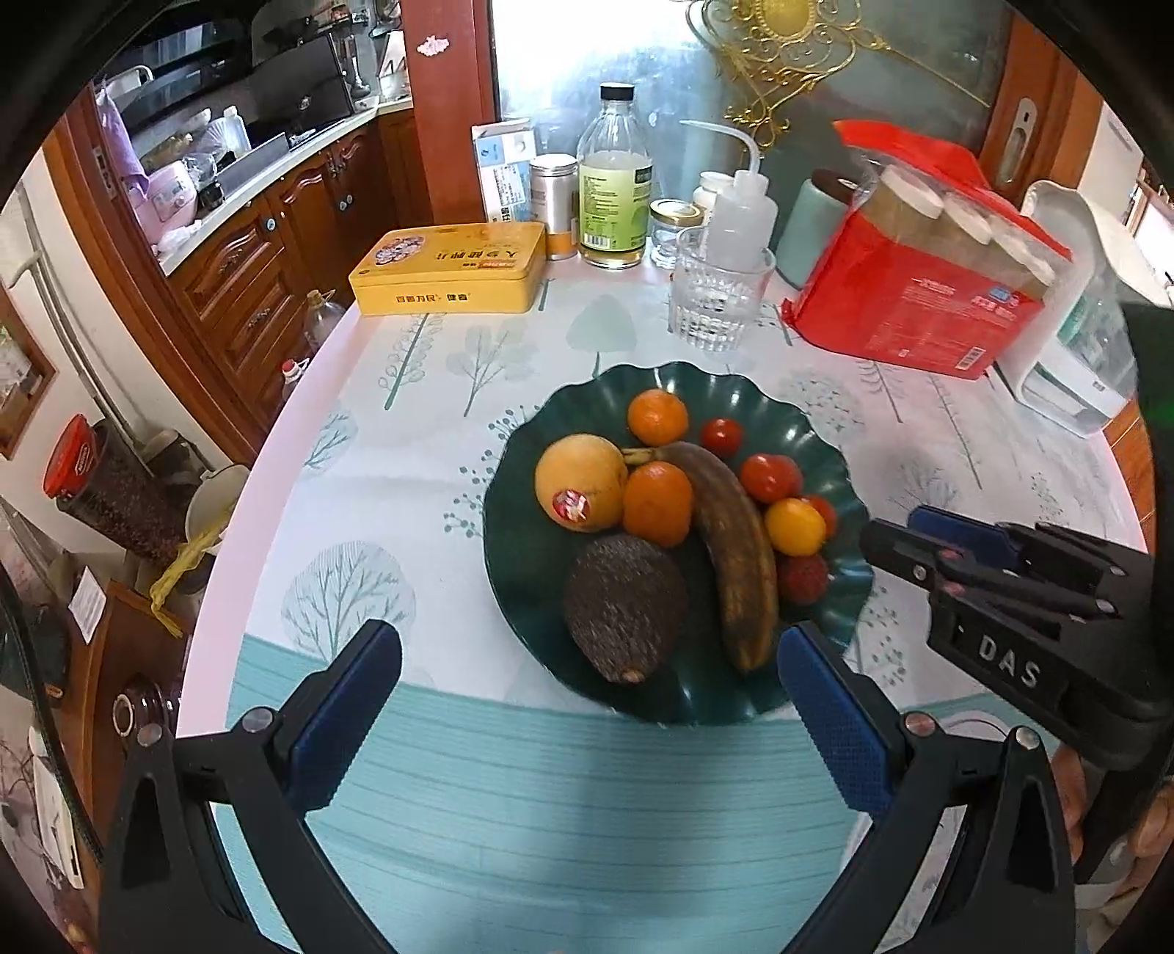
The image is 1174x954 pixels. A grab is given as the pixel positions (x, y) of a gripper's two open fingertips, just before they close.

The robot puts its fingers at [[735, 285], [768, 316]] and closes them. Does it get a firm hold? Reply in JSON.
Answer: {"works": true}

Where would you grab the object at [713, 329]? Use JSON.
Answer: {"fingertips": [[664, 280], [770, 305]]}

